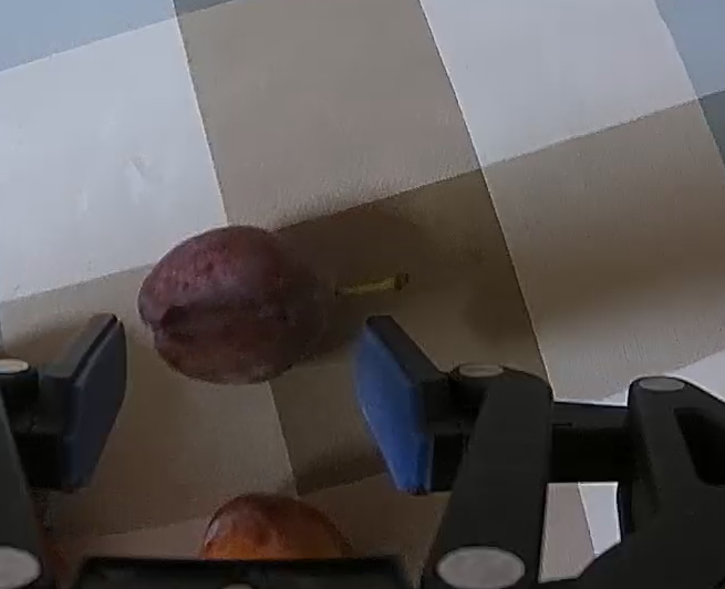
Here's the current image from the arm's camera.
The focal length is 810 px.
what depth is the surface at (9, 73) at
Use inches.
I'd estimate 8.3 inches.
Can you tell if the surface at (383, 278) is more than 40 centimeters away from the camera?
No.
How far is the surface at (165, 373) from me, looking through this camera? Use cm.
I'd estimate 20.0 centimeters.
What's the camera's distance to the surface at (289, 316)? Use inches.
Approximately 6.9 inches.
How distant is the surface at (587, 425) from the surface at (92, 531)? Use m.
approx 0.142 meters
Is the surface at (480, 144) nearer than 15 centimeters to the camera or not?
No.
